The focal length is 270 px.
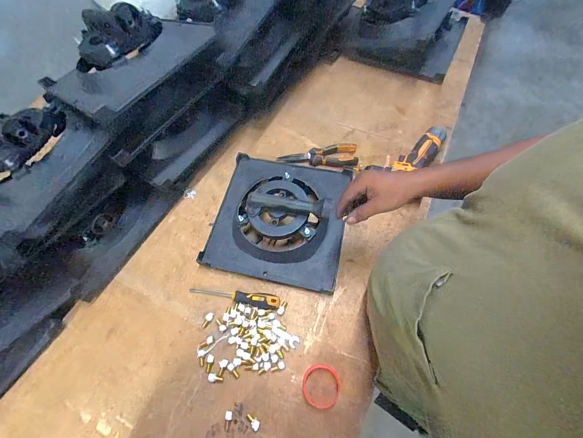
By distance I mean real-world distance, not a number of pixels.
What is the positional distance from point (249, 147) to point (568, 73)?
81.62 inches

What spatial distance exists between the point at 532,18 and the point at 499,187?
1.896m

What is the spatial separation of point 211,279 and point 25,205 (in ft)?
1.189

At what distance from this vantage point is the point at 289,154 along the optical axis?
0.730 meters

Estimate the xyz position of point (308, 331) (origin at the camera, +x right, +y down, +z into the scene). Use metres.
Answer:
(0.034, 0.225, 0.534)

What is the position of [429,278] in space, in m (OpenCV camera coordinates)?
(0.136, 0.059, 0.264)

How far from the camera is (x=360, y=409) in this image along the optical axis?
470 millimetres

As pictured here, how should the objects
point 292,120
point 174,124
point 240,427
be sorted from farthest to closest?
point 292,120
point 174,124
point 240,427

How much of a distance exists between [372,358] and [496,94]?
5.902 feet

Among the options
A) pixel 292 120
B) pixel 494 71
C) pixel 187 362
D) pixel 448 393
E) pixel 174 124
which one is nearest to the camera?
pixel 448 393

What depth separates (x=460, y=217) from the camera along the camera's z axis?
0.306 m

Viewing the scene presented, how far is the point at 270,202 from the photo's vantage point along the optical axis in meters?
0.549

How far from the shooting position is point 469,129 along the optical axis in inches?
63.31

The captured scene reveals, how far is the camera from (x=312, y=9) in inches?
27.97

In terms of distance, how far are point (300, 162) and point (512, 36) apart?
5.293 ft

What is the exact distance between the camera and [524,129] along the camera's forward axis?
1683 mm

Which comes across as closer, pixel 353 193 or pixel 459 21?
pixel 353 193

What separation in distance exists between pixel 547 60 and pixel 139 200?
2219 mm

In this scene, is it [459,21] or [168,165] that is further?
[459,21]

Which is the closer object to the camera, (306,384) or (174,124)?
(306,384)

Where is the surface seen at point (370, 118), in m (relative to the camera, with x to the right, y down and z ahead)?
(0.226, -0.284, 0.759)

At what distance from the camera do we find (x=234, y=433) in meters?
0.466

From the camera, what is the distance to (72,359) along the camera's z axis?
0.533 metres
